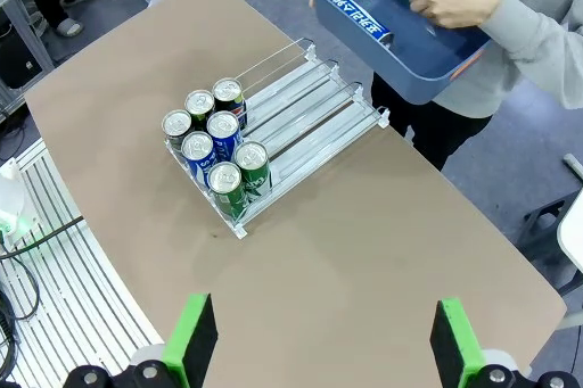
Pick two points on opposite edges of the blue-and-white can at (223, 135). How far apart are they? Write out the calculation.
True size ≈ 4.6 cm
Edges: (212, 138), (240, 133)
Apparent size = √((240 - 212)² + (138 - 133)²) = 28 px
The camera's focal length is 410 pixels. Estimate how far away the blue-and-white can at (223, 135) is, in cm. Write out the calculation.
Depth = focal length · true size / apparent size = 410 · 4.6 / 28 = 67.4 cm
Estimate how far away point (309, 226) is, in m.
0.729
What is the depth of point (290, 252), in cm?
70.9
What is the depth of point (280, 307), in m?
0.672
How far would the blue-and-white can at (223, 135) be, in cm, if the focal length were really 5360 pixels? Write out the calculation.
Depth = focal length · true size / apparent size = 5360 · 4.6 / 28 = 880.6 cm
